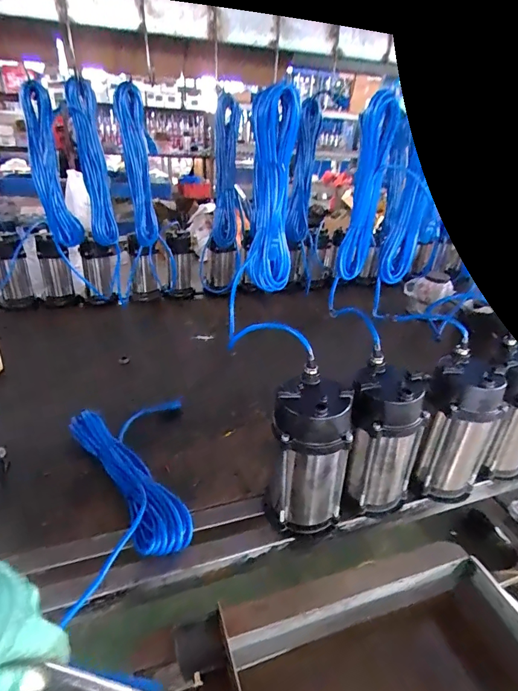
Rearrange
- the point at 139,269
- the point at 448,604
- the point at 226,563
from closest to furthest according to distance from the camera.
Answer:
the point at 226,563 < the point at 448,604 < the point at 139,269

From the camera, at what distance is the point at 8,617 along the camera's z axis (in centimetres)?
30.4

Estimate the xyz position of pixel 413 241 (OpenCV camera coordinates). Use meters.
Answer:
(0.337, -0.226, 0.882)

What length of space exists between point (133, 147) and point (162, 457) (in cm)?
70.8

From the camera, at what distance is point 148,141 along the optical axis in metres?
1.056

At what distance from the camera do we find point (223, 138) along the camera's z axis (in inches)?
39.36

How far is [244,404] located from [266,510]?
0.308m

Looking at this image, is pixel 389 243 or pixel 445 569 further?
pixel 389 243

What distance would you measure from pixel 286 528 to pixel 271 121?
0.701m

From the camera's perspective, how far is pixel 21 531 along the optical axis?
2.145ft

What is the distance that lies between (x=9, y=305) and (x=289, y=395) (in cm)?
112.7

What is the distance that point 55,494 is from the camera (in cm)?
72.6

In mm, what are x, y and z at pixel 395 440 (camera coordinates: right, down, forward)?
(220, 153, 653)

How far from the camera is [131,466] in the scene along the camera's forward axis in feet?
2.356

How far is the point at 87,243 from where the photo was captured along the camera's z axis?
124.0cm

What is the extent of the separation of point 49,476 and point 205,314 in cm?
68.1

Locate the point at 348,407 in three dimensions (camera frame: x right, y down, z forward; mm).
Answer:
(130, 90, 588)

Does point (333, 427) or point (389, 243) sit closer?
point (333, 427)

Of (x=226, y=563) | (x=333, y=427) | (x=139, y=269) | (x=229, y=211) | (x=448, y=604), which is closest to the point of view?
(x=333, y=427)

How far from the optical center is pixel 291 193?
103.3cm

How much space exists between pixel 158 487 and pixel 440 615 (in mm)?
538

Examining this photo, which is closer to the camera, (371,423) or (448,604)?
(371,423)

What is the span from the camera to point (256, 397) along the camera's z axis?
99.1 centimetres
